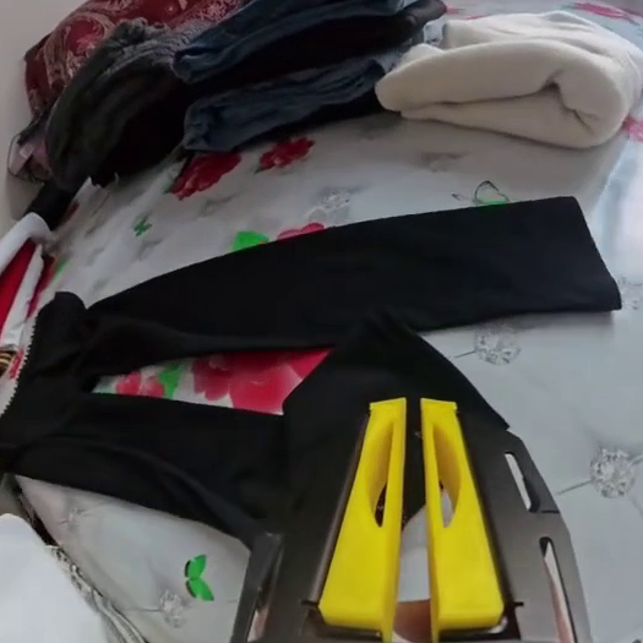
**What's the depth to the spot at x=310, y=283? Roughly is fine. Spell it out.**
thirty-four centimetres

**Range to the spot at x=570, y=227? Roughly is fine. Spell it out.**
twenty-seven centimetres

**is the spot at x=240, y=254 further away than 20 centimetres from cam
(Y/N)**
Y

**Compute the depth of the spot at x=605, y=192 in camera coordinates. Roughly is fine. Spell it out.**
twenty-eight centimetres

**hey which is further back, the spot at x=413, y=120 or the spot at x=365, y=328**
the spot at x=413, y=120

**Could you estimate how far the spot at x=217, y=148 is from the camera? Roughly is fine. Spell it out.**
fifty-seven centimetres

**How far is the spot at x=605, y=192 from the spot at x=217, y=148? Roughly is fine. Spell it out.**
fifty-seven centimetres

